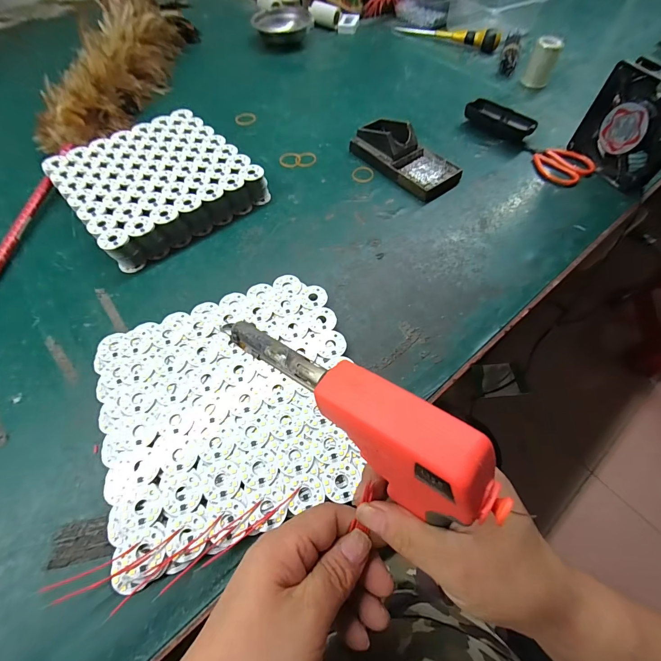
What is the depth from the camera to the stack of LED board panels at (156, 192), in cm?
45.2
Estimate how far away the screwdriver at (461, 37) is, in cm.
73.8
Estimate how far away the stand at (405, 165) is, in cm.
49.4
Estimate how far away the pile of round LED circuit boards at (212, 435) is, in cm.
31.4
